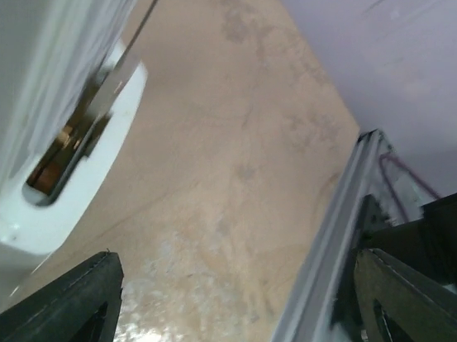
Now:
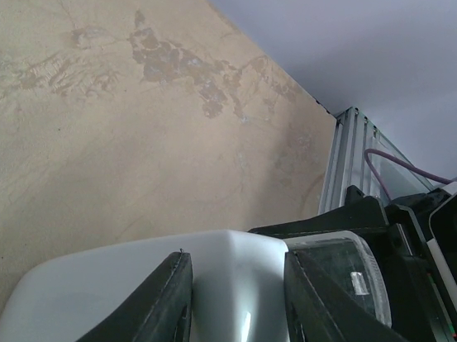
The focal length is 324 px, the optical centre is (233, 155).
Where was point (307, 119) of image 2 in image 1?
[331, 109]
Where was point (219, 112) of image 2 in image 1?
[238, 41]
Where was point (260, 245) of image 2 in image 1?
moved
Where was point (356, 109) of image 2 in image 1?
[380, 133]
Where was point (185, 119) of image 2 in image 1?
[198, 20]
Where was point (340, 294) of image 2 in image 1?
on the gripper
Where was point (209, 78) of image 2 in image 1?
[236, 10]
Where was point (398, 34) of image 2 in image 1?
[449, 49]
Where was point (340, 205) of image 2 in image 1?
[356, 207]
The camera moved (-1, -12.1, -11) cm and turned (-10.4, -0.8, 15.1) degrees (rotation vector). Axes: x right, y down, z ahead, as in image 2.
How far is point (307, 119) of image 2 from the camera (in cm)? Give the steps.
Same point in image 1: (331, 109)
Lens distortion: small
Corrected for the turn = (331, 109) rotated by (10.4, 0.8, -15.1) degrees = (317, 21)
Parallax in y = 21 - 119 = -98 px
Pixels from centre = 21 - 155 = -134 px
Depth = (focal length * move down - pixels from centre * move ahead) / parallax = (324 * (-12.1) - (-134) * (-11)) / (-98) = (-3920.4 - 1474) / (-98) = -5394.4 / (-98) = 55.0 cm
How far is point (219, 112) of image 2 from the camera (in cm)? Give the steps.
Same point in image 1: (238, 41)
Lens distortion: small
Corrected for the turn = (238, 41) rotated by (10.4, 0.8, -15.1) degrees = (203, -27)
Parallax in y = -27 - 112 = -139 px
Pixels from centre = -27 - 155 = -182 px
Depth = (focal length * move down - pixels from centre * move ahead) / parallax = (324 * (-12.1) - (-182) * (-11)) / (-139) = (-3920.4 - 2002) / (-139) = -5922.4 / (-139) = 42.6 cm
